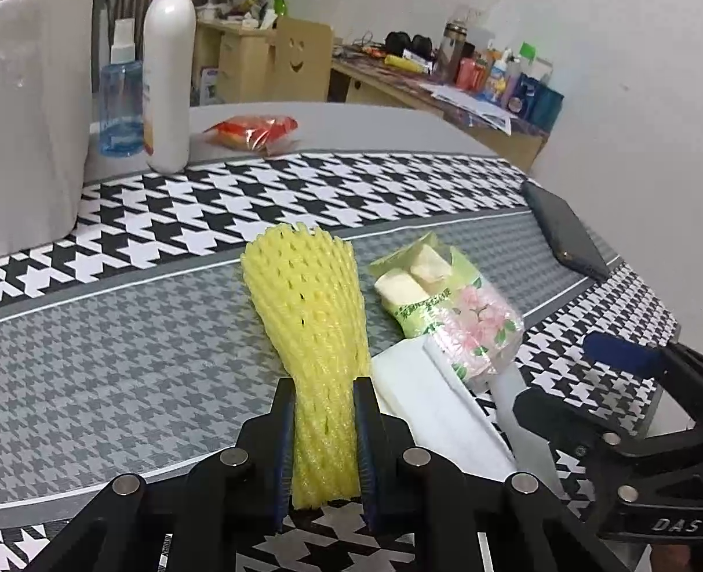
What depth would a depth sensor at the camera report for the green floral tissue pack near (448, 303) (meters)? 0.172
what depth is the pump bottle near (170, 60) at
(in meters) 0.188
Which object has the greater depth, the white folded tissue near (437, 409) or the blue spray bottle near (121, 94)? blue spray bottle
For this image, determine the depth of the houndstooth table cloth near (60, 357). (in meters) 0.125
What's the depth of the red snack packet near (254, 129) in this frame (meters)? 0.293
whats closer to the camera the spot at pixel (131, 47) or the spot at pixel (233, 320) spot at pixel (233, 320)
